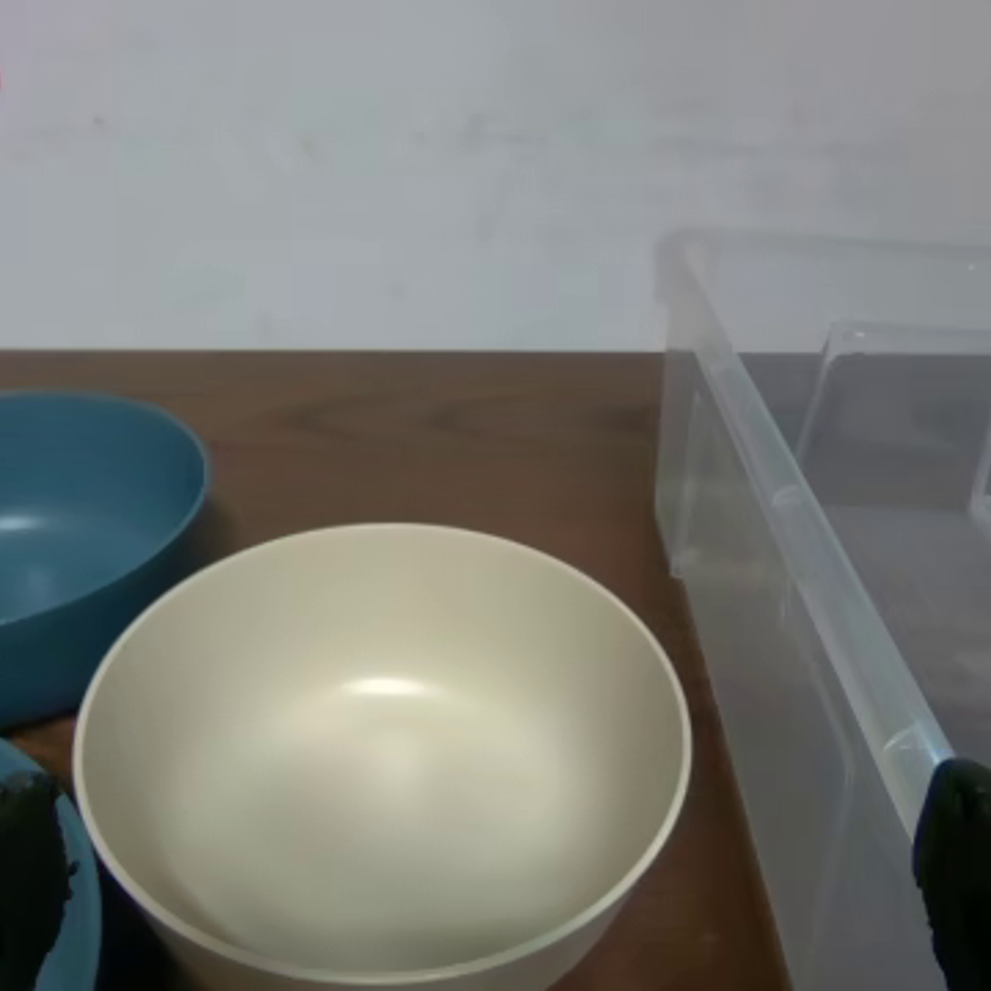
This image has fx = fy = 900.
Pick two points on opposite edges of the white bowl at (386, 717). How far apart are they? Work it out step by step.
Real size ≈ 16.1 cm
Opposite edges: (75, 758), (689, 758)
Size in the image = 689 - 75 = 614 px
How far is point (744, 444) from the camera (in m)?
0.245
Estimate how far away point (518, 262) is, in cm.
60.1
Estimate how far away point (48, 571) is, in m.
0.393
